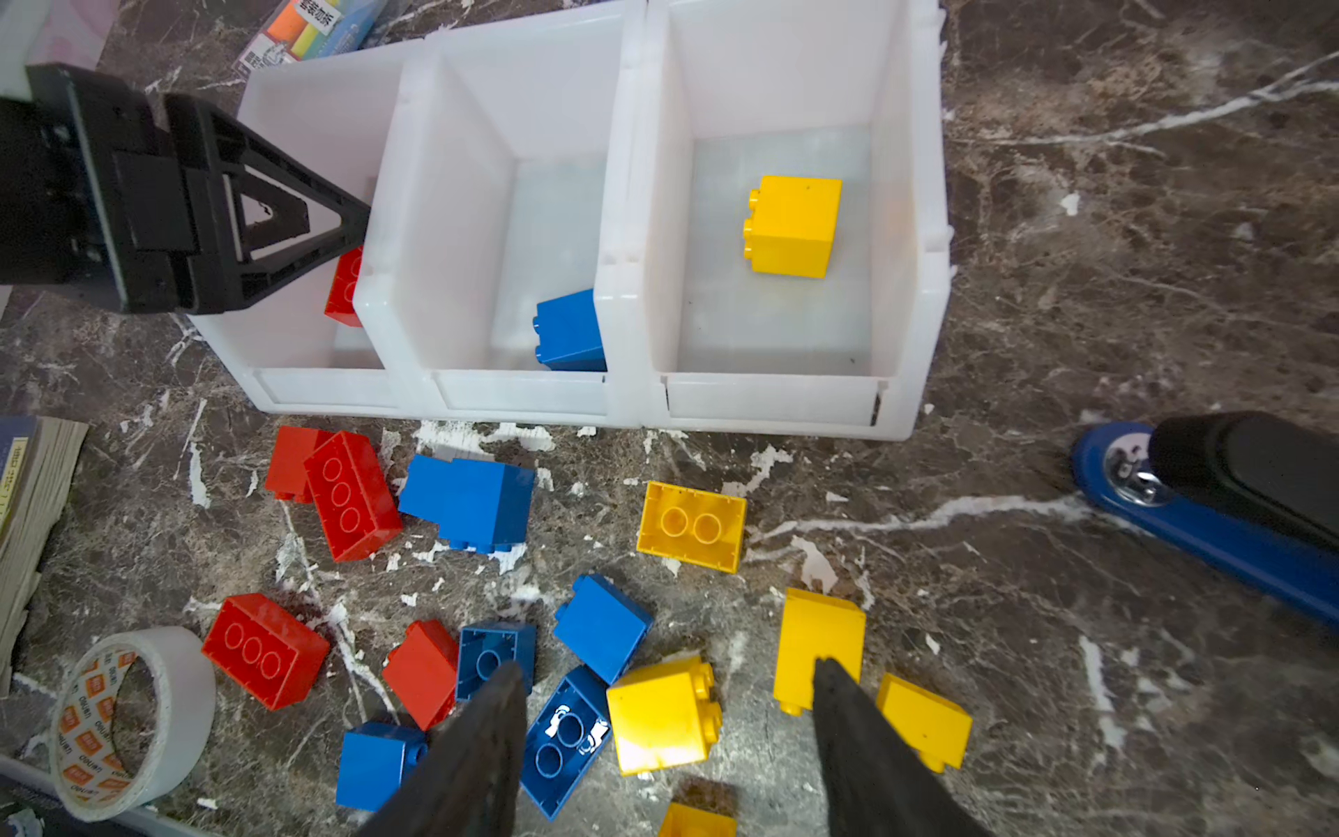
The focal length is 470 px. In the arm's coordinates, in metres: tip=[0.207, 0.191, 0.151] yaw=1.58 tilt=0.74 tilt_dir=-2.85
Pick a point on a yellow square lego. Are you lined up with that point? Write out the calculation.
Yellow square lego: pixel (663, 717)
Where the gripper would land, going straight down: (735, 599)
Offset right in the image ≈ -0.028 m
Offset up in the image ≈ -0.041 m
Image right, in the arm's axes = (cos(yaw), sin(yaw)) = (cos(1.58), sin(1.58)) = (-0.009, 1.000)
Image up, in the arm's axes = (-sin(yaw), cos(yaw)) = (-1.000, -0.009)
Move = offset right × image right + offset up × image up = -0.028 × (-0.009, 1.000) + (-0.041) × (-1.000, -0.009) = (0.041, -0.028) m
Goal = tip + move = (0.207, 0.191) + (0.041, -0.028) = (0.248, 0.163) m
Distance to move = √(0.041² + (-0.028)²) = 0.050 m
Lined up (within 0.02 m)? 0.050 ≥ 0.02, so no
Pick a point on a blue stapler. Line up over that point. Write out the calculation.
Blue stapler: pixel (1218, 508)
Where the gripper would land, going straight down: (735, 599)
Offset right in the image ≈ 0.171 m
Offset up in the image ≈ 0.036 m
Image right, in the arm's axes = (cos(yaw), sin(yaw)) = (cos(1.58), sin(1.58)) = (-0.009, 1.000)
Image up, in the arm's axes = (-sin(yaw), cos(yaw)) = (-1.000, -0.009)
Move = offset right × image right + offset up × image up = 0.171 × (-0.009, 1.000) + 0.036 × (-1.000, -0.009) = (-0.038, 0.171) m
Goal = tip + move = (0.207, 0.191) + (-0.038, 0.171) = (0.169, 0.362) m
Distance to move = √((-0.038)² + 0.171²) = 0.175 m
Already lined up (within 0.02 m)? 0.175 ≥ 0.02, so no
